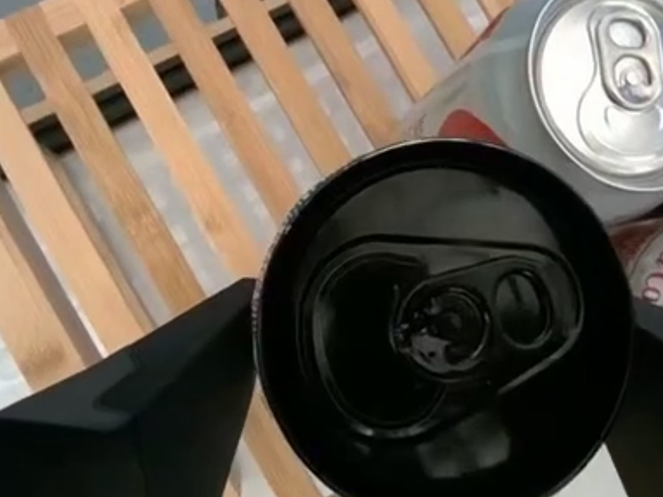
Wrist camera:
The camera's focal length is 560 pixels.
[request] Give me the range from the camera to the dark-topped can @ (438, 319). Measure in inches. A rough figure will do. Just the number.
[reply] 3
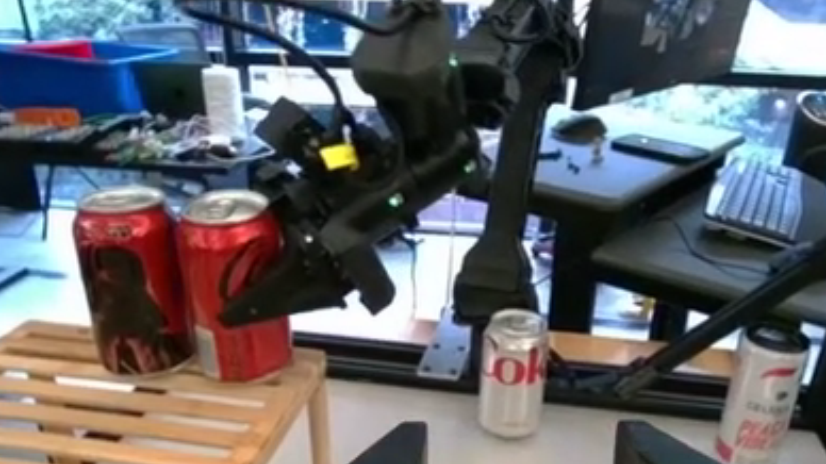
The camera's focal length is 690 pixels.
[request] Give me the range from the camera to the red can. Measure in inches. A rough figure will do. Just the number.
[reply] 17
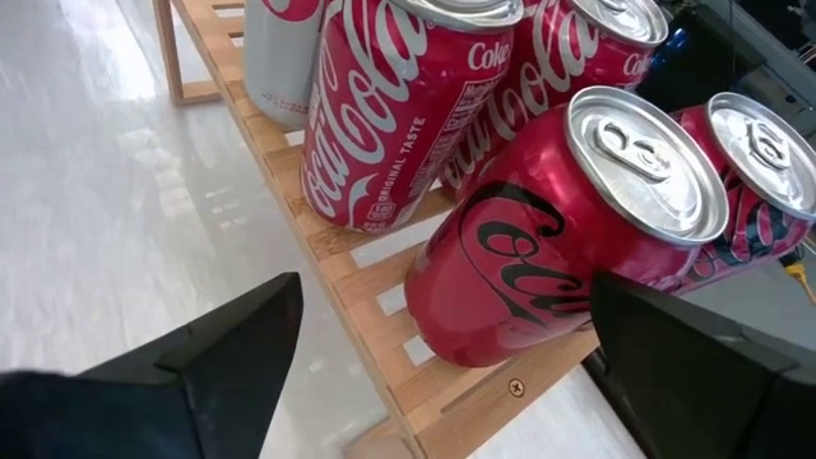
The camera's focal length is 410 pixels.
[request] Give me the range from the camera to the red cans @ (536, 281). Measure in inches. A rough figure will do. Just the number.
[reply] 5
